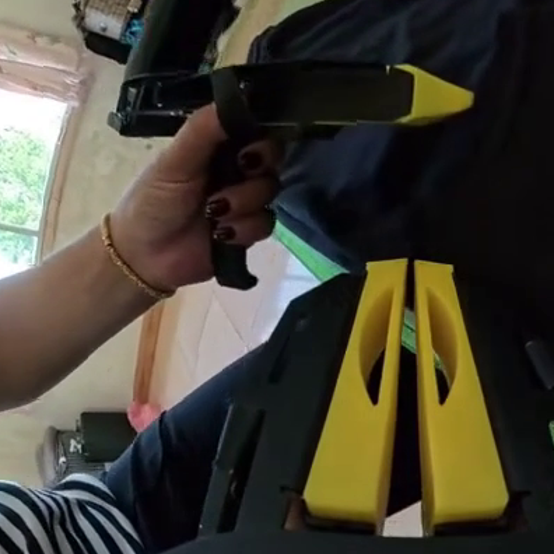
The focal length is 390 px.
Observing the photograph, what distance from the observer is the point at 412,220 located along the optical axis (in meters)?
0.230

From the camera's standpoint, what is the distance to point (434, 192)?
22.3cm

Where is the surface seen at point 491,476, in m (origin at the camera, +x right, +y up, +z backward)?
(0.035, -0.036, -0.056)

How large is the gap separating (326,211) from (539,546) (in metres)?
0.276

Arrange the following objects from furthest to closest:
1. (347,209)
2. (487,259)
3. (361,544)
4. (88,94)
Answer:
(88,94)
(347,209)
(487,259)
(361,544)

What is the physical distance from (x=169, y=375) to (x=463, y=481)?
3.492 m

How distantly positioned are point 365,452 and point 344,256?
0.209 meters

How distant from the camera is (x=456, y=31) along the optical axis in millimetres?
243

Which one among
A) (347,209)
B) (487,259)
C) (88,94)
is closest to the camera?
(487,259)

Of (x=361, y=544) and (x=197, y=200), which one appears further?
(x=197, y=200)

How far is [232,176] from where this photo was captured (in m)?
0.201

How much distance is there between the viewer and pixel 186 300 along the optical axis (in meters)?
3.051

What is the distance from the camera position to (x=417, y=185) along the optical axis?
0.772 feet

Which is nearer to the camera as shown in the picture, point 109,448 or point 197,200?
point 197,200

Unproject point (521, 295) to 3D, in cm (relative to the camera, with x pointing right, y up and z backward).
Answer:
(11.6, -0.9, -16.4)

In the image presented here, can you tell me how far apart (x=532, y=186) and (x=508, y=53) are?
95mm

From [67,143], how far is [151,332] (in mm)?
1832

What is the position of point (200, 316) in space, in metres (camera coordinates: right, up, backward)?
(-0.522, -0.263, -2.709)

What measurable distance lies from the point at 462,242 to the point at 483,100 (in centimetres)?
9.4

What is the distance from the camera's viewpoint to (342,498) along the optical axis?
6.1cm

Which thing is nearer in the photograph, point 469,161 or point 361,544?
point 361,544

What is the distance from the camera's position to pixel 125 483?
361 millimetres

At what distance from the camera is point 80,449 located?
3.450 m
